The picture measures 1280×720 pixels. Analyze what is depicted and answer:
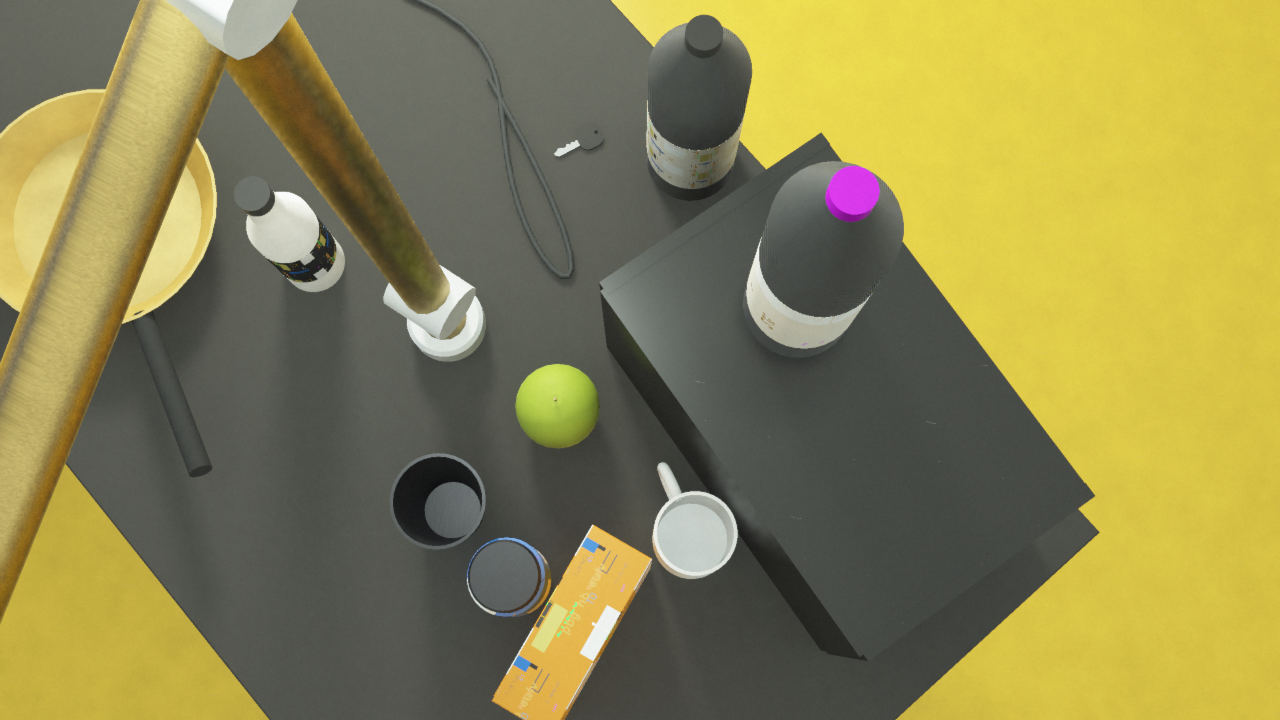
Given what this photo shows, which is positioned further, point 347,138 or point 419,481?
point 419,481

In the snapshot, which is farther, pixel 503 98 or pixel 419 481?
pixel 503 98

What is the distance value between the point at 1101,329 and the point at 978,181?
272mm

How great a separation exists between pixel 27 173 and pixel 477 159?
0.446 meters

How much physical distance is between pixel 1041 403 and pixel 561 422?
928mm

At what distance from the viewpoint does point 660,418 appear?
1.350m

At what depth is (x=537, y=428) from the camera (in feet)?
4.316

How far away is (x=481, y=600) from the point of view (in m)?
1.231

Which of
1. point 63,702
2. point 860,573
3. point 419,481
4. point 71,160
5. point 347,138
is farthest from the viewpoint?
point 63,702

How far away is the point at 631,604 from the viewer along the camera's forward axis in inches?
53.05

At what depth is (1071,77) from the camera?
2075 mm

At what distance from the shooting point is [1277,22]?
209.1 cm

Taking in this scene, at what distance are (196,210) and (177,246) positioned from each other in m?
0.040

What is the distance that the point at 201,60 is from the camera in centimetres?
62.0

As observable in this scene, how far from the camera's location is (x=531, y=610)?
4.282ft

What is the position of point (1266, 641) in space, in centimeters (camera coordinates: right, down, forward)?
(84.8, 38.1, 193.1)

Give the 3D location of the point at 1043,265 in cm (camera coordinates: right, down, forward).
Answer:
(57.3, -13.4, 202.5)
